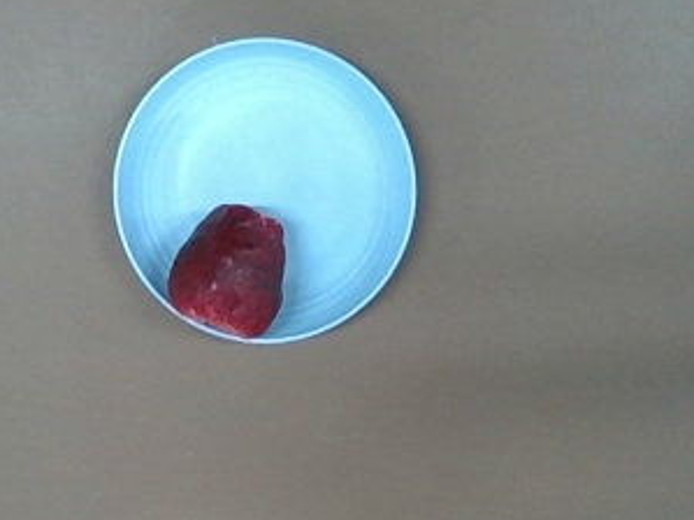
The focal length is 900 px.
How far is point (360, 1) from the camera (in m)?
0.590
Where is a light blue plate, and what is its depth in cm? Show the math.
Position in the image: (277, 126)
Opposite edges: (114, 191), (414, 191)
Apparent size = 414 − 114 = 300 px
Actual size ≈ 19.9 cm
Distance = focal length × actual size ÷ apparent size = 900 × 19.9 ÷ 300 = 59.7 cm
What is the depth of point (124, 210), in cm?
60.6
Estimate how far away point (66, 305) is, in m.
0.638
